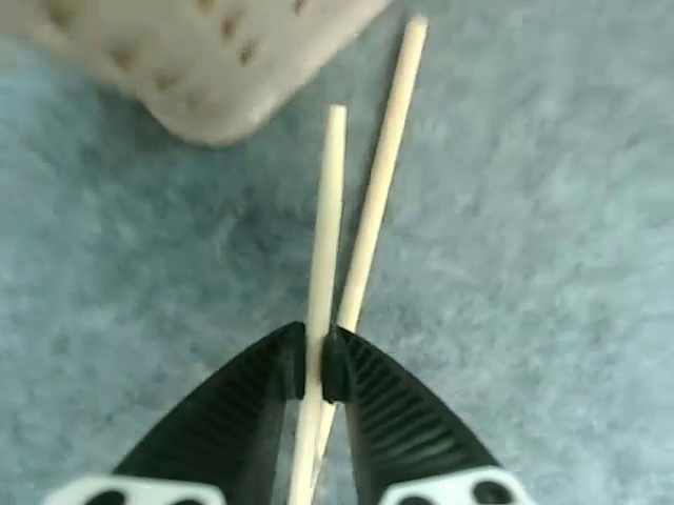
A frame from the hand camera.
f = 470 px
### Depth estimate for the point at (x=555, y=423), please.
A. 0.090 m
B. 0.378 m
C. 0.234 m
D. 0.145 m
D

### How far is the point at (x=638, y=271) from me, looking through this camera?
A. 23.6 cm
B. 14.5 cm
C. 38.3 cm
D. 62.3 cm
B

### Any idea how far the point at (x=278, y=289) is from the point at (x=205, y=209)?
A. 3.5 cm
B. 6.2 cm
A

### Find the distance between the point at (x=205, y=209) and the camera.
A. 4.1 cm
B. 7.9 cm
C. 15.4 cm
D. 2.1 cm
C

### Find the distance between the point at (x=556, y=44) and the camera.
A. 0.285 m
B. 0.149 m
B

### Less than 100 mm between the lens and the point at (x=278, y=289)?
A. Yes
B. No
B

